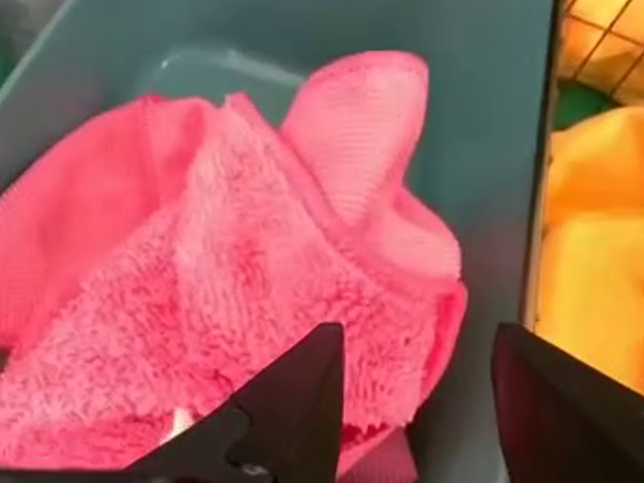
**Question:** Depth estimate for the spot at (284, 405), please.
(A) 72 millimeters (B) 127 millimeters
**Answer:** (A) 72 millimeters

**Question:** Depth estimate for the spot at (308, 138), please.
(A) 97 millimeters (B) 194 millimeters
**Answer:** (B) 194 millimeters

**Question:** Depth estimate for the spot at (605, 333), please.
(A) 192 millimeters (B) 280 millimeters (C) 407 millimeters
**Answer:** (B) 280 millimeters

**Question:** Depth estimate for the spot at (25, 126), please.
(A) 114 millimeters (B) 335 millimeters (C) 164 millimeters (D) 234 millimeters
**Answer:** (D) 234 millimeters

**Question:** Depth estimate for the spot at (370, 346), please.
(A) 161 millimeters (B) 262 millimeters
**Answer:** (A) 161 millimeters

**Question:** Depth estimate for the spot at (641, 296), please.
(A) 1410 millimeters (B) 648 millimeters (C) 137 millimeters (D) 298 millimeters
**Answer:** (D) 298 millimeters

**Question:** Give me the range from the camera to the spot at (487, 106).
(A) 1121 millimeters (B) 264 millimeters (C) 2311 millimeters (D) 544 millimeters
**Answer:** (B) 264 millimeters

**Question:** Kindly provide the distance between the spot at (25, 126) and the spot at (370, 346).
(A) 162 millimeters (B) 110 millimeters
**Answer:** (A) 162 millimeters

